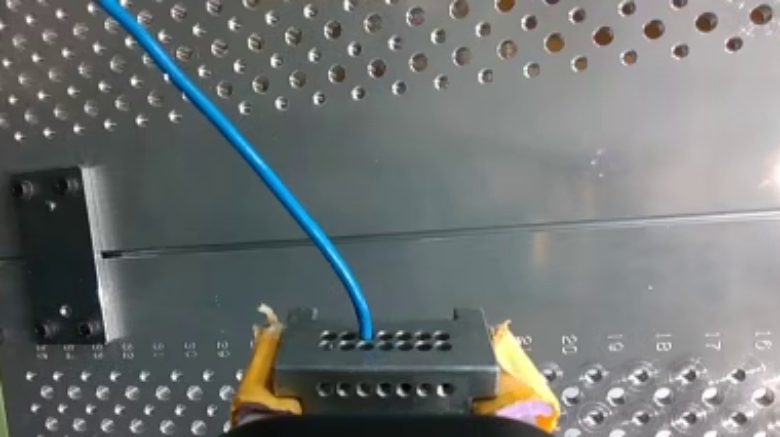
Input: Sorting objects by depth in ascending order, with depth measured from the camera, which comes first, the small grey metal block near 423,370 or the black bracket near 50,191?
A: the black bracket B: the small grey metal block
Output: B
Input: If depth is the z coordinate along the optical axis, pointing away from the lens, is the depth of the small grey metal block near 423,370 higher than that of the black bracket?
A: yes B: no
Output: B
Input: If the black bracket were turned to face the small grey metal block near 423,370, would it be facing to the left or right in the photo?
A: left B: right
Output: B
Input: To push the small grey metal block near 423,370 toward the black bracket, which side of the small grey metal block near 423,370 does my hand go on, left or right, from the camera's view?
A: left B: right
Output: B
